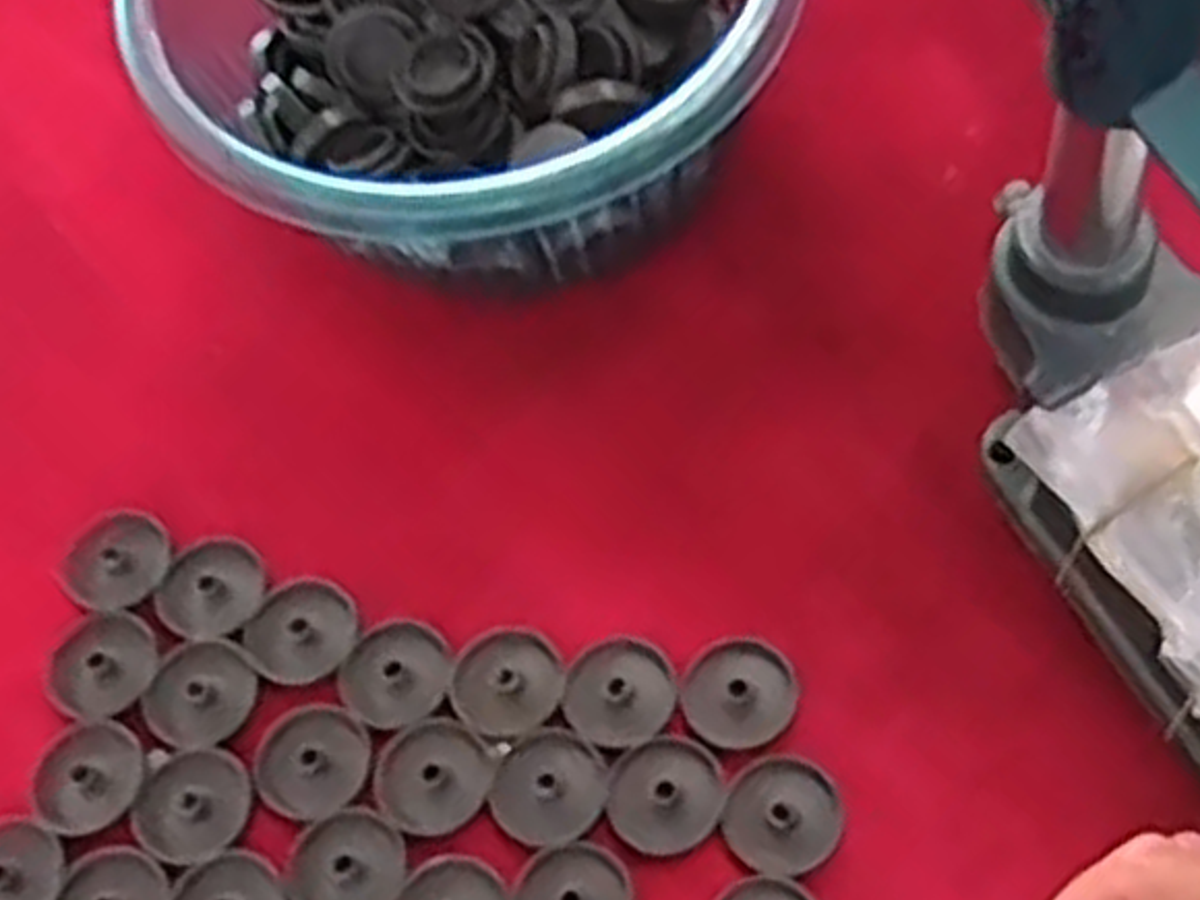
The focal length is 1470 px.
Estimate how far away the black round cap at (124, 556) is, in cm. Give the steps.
Endpoints: (63, 560), (172, 560)
True size ≈ 3.5 cm
Size in the image = 172 - 63 = 109 px
Depth = focal length · true size / size in the image = 1470 · 3.5 / 109 = 47.2 cm
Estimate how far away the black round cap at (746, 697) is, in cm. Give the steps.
Endpoints: (678, 697), (799, 697)
True size ≈ 3.5 cm
Size in the image = 799 - 678 = 121 px
Depth = focal length · true size / size in the image = 1470 · 3.5 / 121 = 42.5 cm
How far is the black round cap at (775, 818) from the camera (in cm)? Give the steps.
Endpoints: (720, 820), (844, 820)
True size ≈ 3.5 cm
Size in the image = 844 - 720 = 124 px
Depth = focal length · true size / size in the image = 1470 · 3.5 / 124 = 41.5 cm
